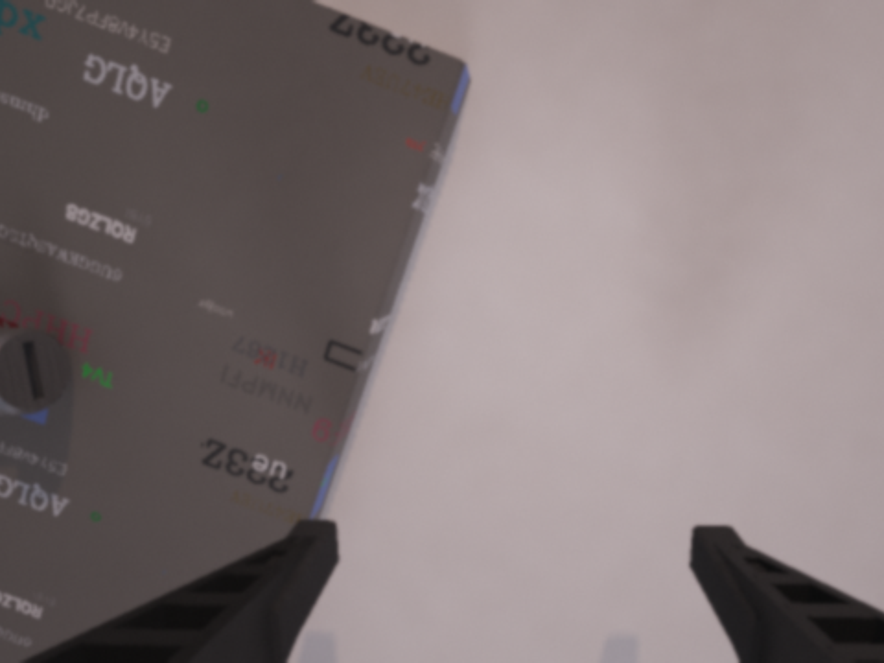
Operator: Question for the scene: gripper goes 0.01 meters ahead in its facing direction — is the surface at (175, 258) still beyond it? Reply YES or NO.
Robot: YES.
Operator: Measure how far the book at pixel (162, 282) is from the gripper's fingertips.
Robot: 0.12 meters.
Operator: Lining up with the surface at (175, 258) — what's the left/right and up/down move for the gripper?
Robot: Left by 0.09 meters / up by 0.07 meters.
